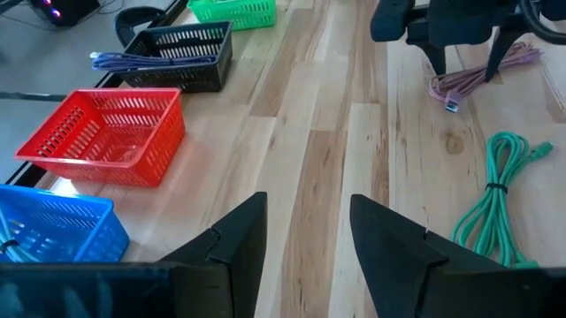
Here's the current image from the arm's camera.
Distance from the fingertips to the red basket located at (107, 140): 36cm.
Distance from the fingertips to the blue basket located at (65, 228): 31cm.
Distance from the fingertips to the black basket located at (191, 40): 43cm.
